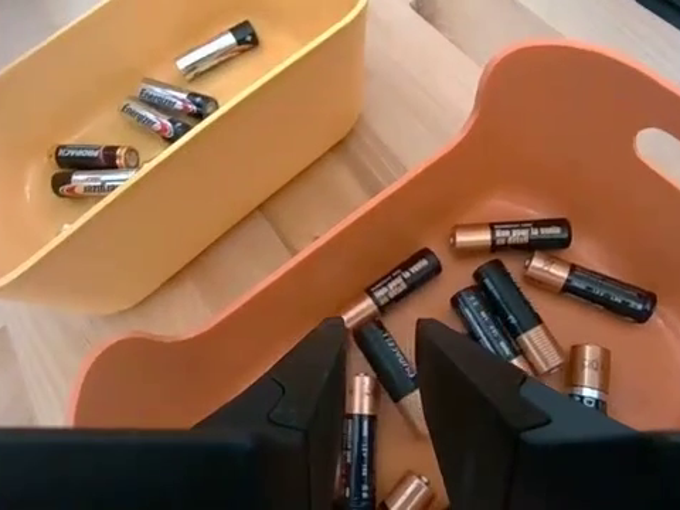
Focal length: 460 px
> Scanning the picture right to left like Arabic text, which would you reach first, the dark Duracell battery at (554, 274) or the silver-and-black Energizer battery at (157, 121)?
The dark Duracell battery
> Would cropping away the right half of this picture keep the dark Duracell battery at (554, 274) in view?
No
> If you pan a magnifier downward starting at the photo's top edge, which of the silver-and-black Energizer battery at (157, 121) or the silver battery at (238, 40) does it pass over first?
The silver battery
